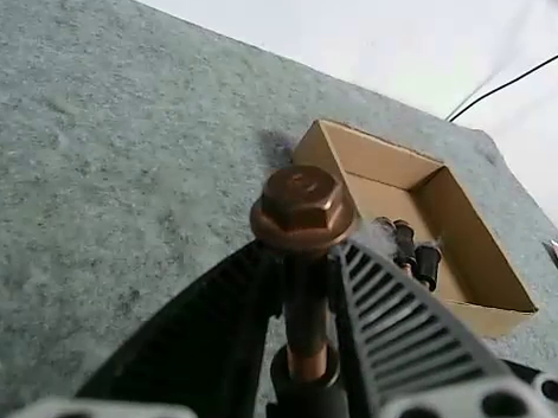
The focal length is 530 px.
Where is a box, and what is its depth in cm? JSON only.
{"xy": [393, 181], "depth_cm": 47.6}
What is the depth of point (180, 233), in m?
0.287
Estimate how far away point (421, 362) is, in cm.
8.7
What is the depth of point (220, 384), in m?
0.085
